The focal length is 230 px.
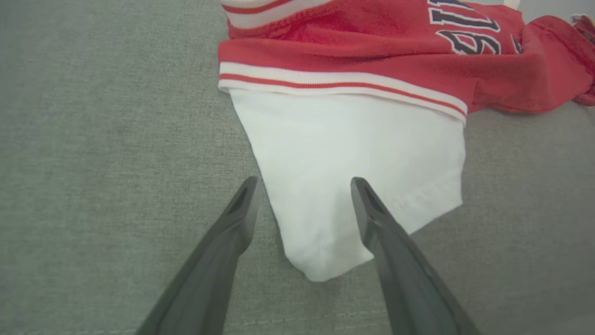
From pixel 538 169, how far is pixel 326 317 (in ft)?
0.660

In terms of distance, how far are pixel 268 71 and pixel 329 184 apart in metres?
0.080

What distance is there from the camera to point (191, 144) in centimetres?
12.0

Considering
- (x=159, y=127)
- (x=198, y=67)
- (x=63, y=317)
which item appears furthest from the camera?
(x=198, y=67)

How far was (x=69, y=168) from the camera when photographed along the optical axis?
0.341 feet

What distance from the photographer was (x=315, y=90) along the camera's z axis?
0.149 m

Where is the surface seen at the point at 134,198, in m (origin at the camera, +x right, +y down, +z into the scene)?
(-0.078, 0.011, 0.106)

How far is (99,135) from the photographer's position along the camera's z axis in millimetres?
113

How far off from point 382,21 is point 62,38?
0.688ft

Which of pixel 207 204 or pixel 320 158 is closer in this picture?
pixel 207 204

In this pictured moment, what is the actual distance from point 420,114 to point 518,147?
96 mm

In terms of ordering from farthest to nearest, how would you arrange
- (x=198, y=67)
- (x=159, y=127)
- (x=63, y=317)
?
(x=198, y=67), (x=159, y=127), (x=63, y=317)

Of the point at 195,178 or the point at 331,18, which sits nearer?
the point at 195,178

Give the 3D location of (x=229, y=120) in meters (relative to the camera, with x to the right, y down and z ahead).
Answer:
(-0.039, -0.033, 0.129)

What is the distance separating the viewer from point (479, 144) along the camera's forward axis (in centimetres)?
16.4

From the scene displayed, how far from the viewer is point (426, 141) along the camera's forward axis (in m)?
0.151

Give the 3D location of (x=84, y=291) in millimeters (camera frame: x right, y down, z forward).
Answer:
(-91, 49, 91)

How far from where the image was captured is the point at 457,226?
13.6 centimetres

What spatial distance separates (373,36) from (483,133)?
11.3 centimetres

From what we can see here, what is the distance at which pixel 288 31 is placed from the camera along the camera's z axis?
0.473 ft

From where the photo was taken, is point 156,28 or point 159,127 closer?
point 159,127

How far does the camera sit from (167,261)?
0.101 m

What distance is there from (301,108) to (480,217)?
0.135 m
